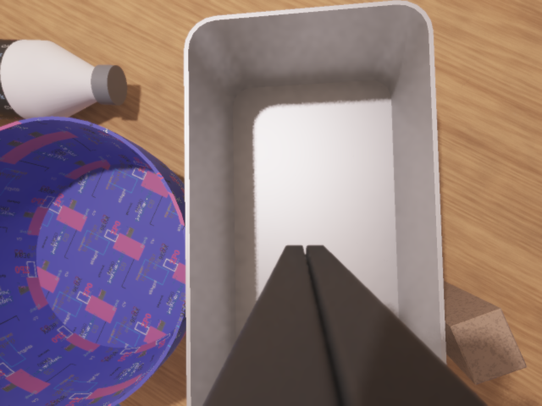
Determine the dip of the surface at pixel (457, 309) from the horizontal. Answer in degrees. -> 90
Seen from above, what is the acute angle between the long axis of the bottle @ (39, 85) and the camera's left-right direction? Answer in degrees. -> 5
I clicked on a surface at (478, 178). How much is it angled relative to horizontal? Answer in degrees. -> 0
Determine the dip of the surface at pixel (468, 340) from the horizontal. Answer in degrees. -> 0
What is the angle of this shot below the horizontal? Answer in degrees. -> 82
